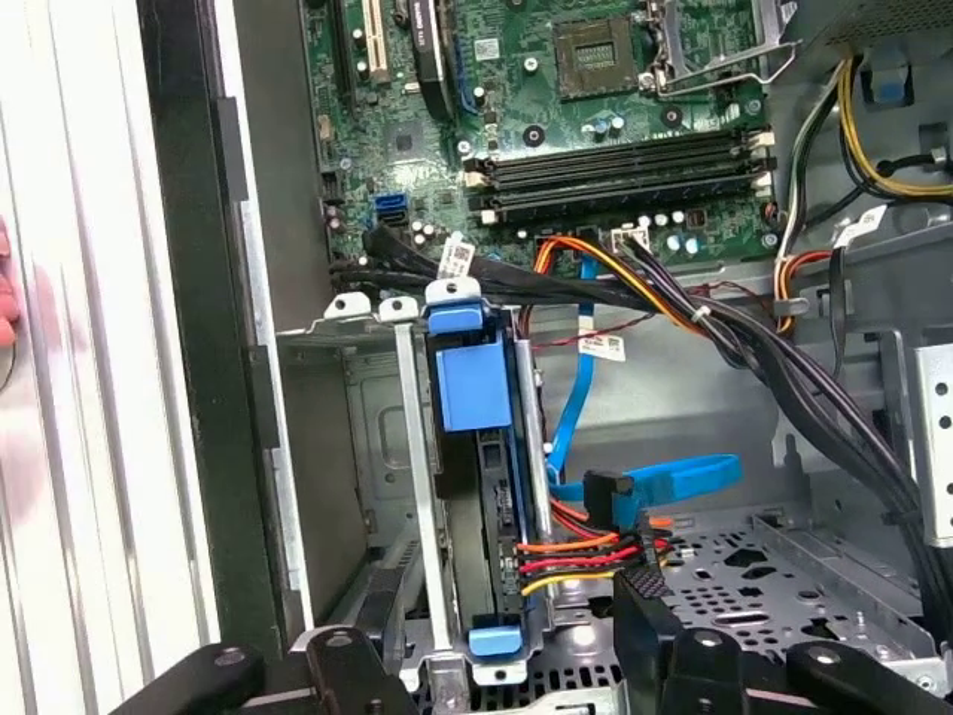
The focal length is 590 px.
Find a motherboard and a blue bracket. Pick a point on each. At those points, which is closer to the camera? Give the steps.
Motherboard: pixel (596, 90), depth ≈ 32.1 cm
Blue bracket: pixel (459, 374), depth ≈ 18.9 cm
Depths: 18.9 < 32.1
Closer to the camera: blue bracket
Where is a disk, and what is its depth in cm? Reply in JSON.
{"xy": [499, 477], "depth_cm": 19.3}
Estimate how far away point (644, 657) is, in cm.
12.1
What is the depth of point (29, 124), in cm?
36.3
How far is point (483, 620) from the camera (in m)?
0.193
